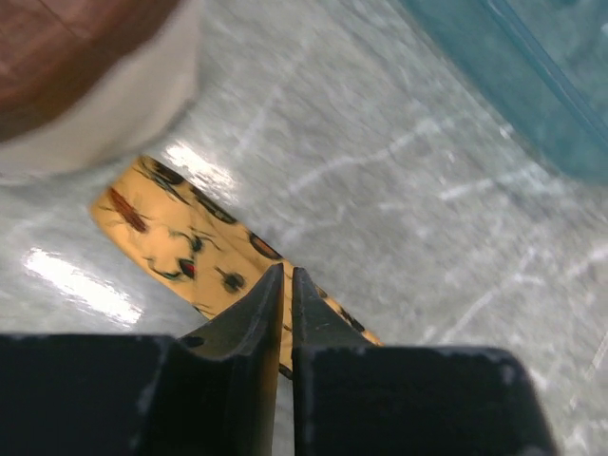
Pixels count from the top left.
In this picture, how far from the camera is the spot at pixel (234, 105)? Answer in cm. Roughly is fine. 20
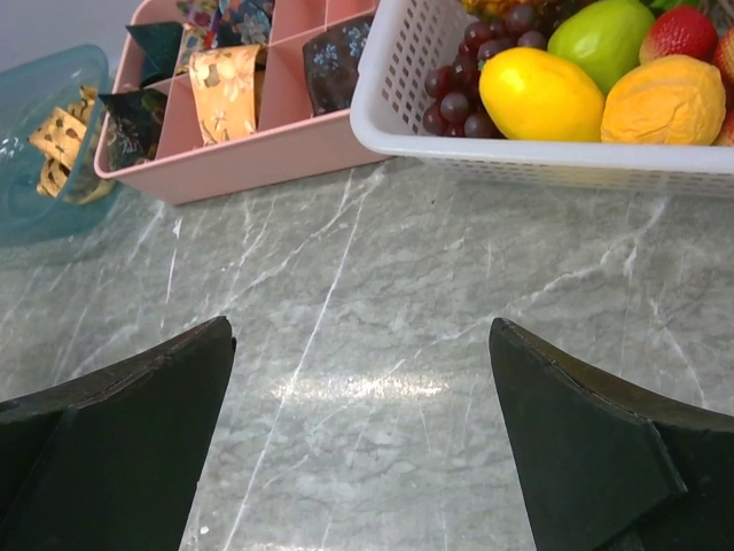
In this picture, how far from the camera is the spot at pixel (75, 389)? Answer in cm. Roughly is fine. 9
